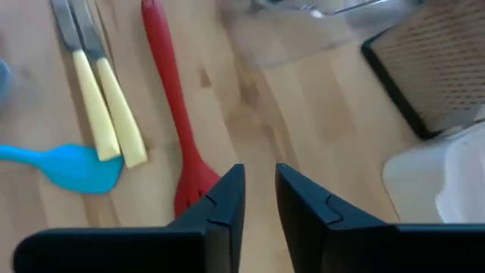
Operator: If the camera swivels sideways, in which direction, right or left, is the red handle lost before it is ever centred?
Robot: right
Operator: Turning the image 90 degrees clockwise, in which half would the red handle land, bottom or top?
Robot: top
